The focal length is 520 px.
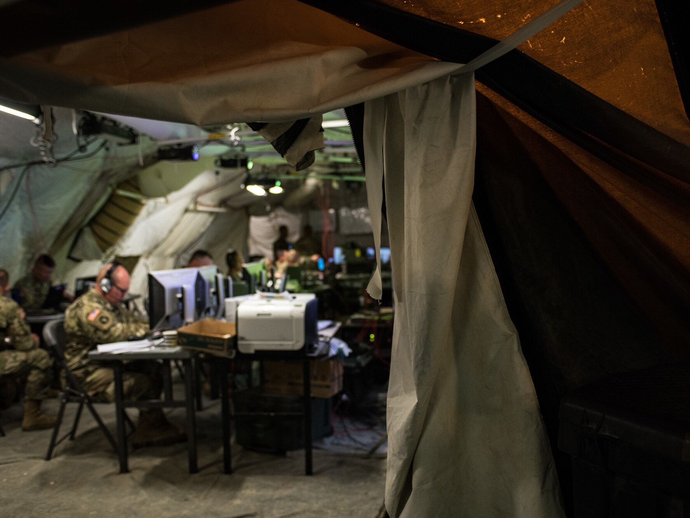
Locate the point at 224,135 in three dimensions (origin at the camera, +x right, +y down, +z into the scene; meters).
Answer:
(-1.35, -1.37, 5.77)

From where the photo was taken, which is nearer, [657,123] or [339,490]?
[657,123]

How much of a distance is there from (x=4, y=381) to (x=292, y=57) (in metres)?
4.94

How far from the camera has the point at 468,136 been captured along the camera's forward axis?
152 cm

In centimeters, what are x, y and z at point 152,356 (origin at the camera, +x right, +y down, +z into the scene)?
(-144, 73, 387)

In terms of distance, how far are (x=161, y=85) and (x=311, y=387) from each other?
10.6 ft

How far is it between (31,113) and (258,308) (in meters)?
2.18

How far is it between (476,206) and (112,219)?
7.66 m

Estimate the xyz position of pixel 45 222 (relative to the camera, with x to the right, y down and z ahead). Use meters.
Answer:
(-3.89, -0.48, 6.69)

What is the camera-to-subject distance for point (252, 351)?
383 centimetres

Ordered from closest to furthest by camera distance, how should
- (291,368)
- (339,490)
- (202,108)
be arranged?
(202,108), (339,490), (291,368)

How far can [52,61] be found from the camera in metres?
1.33

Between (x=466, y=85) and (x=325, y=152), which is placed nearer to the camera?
(x=466, y=85)

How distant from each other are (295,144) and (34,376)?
4.44 metres

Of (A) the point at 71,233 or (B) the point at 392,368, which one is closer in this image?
(B) the point at 392,368

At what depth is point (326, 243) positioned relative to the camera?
42.2 ft

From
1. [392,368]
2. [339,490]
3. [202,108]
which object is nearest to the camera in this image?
[202,108]

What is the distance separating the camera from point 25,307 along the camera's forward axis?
652 cm

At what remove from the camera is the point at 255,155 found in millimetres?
8335

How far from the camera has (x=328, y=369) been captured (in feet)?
14.0

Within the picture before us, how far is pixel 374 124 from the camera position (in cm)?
170

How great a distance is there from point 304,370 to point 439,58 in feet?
9.35

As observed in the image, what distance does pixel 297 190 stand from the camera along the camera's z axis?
43.7ft
